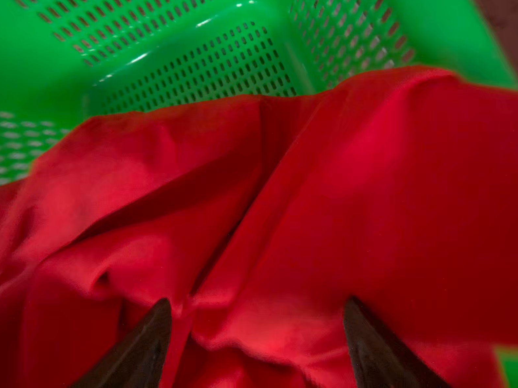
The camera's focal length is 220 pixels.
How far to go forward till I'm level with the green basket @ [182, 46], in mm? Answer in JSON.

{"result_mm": 164}

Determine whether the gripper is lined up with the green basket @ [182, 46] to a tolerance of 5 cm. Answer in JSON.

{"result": false}

